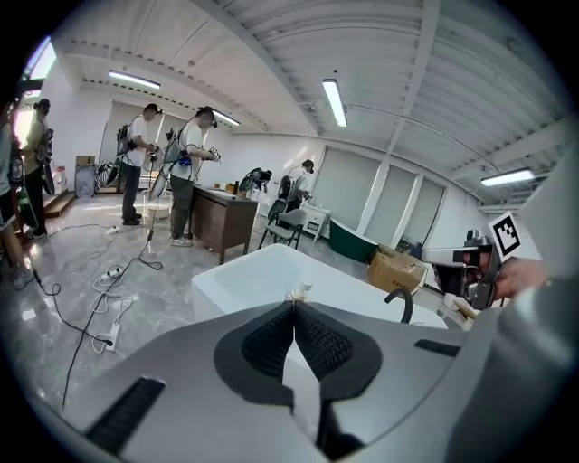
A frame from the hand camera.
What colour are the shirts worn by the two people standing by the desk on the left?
Their shirts are white.
Check: the tub @ (243, 277) nearer than 1 ft to camera? (yes/no)
no
Find out if the spot at (403, 219) is farther than 4.7 ft from the camera
(yes/no)
yes
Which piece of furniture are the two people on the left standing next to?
A brown desk
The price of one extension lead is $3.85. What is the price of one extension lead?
One extension lead costs $3.85.
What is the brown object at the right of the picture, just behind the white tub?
A cardboard box
